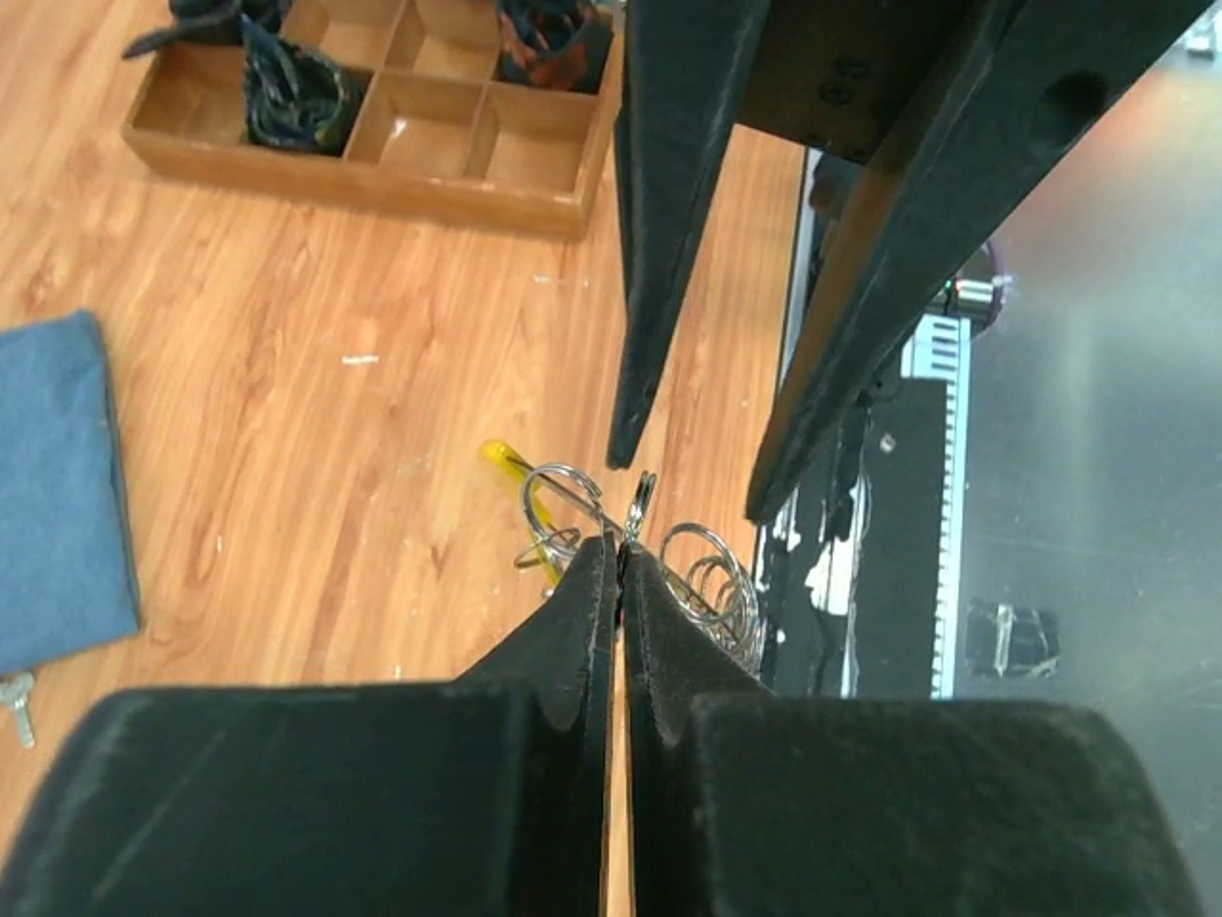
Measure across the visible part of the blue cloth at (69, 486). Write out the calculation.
Actual size ~ 23.3 cm
Endpoints: (69, 316), (69, 652)
Size in pixels = 652 - 316 = 336 px
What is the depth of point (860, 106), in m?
0.140
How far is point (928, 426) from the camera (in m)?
0.509
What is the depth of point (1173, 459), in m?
0.502
